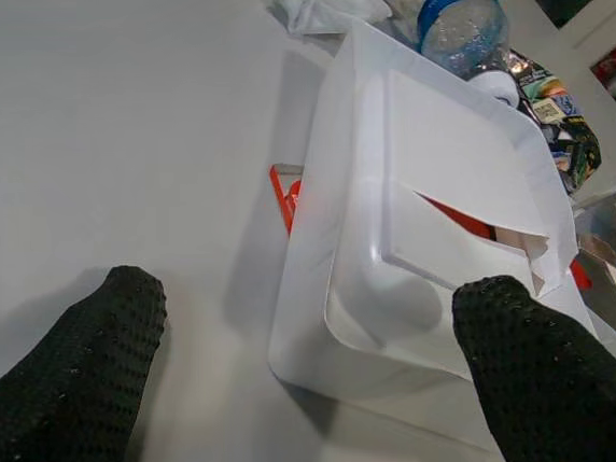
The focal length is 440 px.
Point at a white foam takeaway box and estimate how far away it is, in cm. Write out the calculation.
Position in the image: (406, 135)
Edges: (301, 195), (575, 287)
Size in the image = √((575 − 301)² + (287 − 195)²) = 289 px
Real size ≈ 9.8 cm
Depth = focal length × real size / size in the image = 440 × 9.8 / 289 = 14.9 cm
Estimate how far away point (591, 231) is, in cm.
22.1
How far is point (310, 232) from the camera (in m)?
0.126
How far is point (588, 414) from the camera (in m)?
0.061
